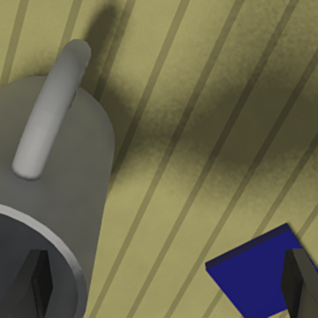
<question>At what distance from the camera does the spot at (303,104) appear in centimetres?</question>
<answer>Estimated at 23.4 centimeters.</answer>
<question>Identify the one closer to the camera: the tile @ (256,272) or the spot at (33,24).</question>
<answer>That would be the spot at (33,24).</answer>
<question>How far is the spot at (120,126) from me, looking through this camera in centimetres?</question>
<answer>23.9 centimeters, roughly.</answer>
<question>Depth estimate for the spot at (315,100), please. Give it in centimetres.</question>
<answer>23.3 centimeters from the camera.</answer>
<question>How far into the scene is the spot at (151,153), counting from the camera in centimetres?</question>
<answer>24.7 centimeters or so.</answer>
<question>quick q: the spot at (275,257) under 59 centimeters from the cam?</question>
<answer>Yes</answer>
<question>Report the depth value at the spot at (215,81). Give it in centimetres.</question>
<answer>Around 22.8 centimeters.</answer>
